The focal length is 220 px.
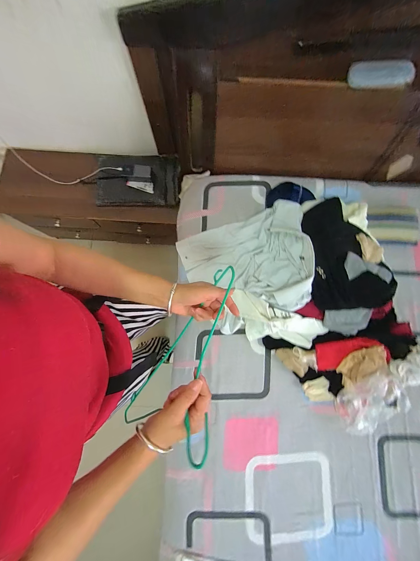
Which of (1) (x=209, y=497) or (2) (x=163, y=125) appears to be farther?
(2) (x=163, y=125)

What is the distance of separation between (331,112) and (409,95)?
0.212 m

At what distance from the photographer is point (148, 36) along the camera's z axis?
580 millimetres

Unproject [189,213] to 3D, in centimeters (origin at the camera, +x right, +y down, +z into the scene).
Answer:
(-9.0, -29.0, 93.1)

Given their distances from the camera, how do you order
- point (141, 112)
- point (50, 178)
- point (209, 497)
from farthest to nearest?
point (50, 178), point (141, 112), point (209, 497)

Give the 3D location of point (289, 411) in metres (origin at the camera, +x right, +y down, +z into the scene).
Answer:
(0.298, 0.491, 0.806)

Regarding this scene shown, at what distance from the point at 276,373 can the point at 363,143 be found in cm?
90.7

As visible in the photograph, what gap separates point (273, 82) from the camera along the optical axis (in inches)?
25.88

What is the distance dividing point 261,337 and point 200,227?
53.0 cm

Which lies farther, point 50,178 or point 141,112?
point 50,178

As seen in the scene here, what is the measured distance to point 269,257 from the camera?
82.0 centimetres

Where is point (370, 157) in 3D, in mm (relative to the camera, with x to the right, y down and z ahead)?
(615, -470, 822)

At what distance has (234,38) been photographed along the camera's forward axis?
572 millimetres

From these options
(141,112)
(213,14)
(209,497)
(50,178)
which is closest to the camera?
(213,14)

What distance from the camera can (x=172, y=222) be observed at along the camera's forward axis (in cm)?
97.6

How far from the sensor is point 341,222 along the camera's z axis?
2.576 feet

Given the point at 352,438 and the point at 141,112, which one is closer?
the point at 352,438

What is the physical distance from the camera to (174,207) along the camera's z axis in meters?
0.966

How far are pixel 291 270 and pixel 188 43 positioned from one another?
725 millimetres

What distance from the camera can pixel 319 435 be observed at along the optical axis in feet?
2.568

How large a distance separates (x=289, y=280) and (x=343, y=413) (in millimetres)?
521

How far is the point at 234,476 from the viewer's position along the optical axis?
2.432 ft

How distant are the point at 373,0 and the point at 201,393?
0.927 m
